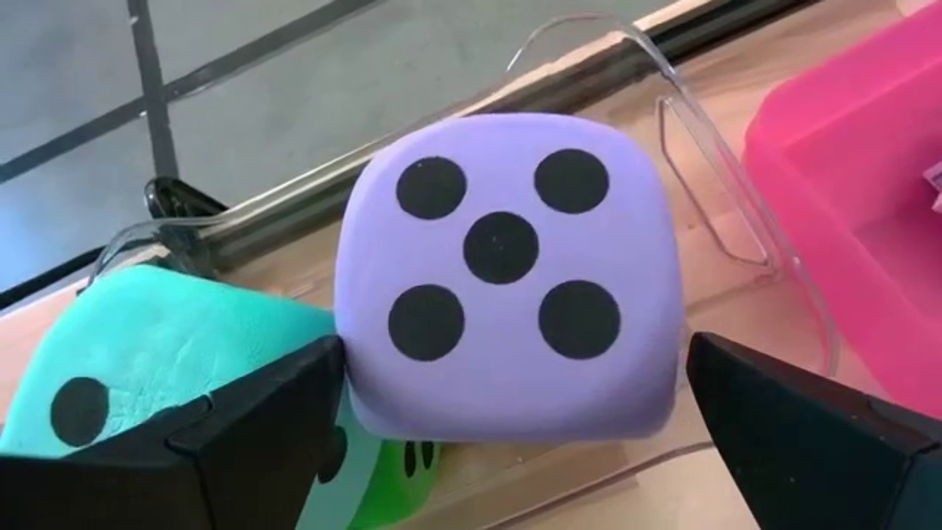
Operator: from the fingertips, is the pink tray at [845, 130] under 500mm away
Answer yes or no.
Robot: yes
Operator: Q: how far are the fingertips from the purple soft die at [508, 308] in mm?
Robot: 15
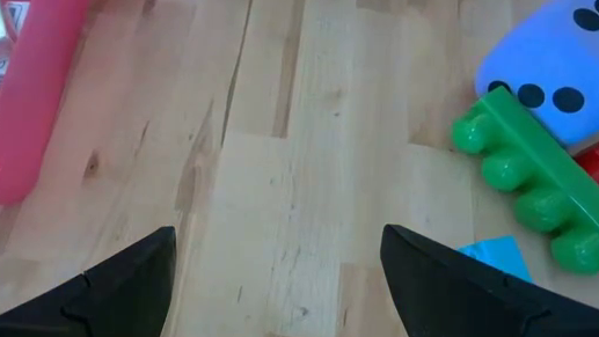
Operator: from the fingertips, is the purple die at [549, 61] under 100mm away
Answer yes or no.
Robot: no
